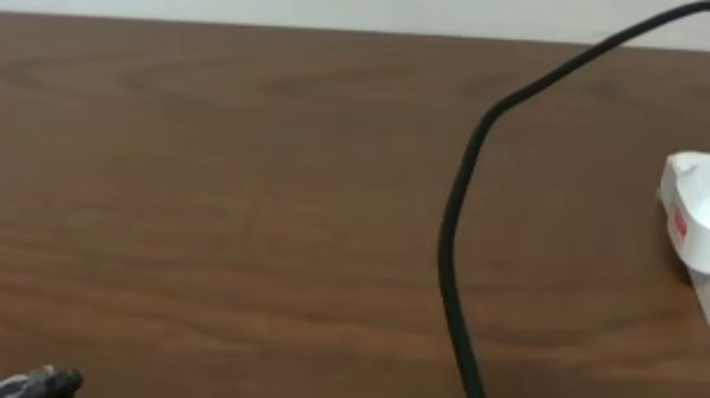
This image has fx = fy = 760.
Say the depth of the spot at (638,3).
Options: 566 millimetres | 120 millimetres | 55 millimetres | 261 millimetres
566 millimetres
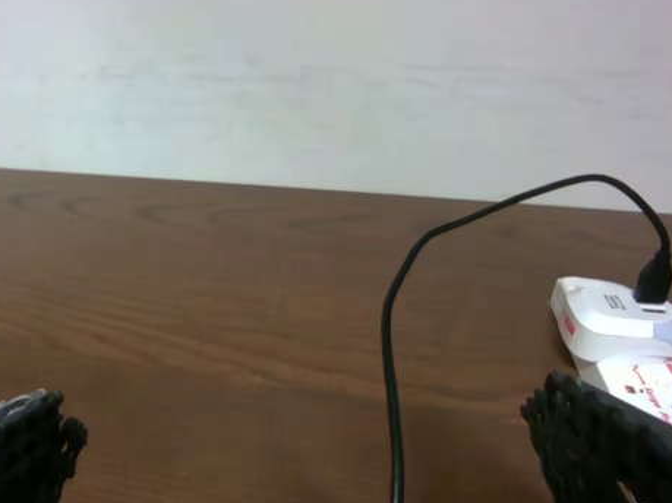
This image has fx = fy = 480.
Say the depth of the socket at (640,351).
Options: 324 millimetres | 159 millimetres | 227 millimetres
324 millimetres
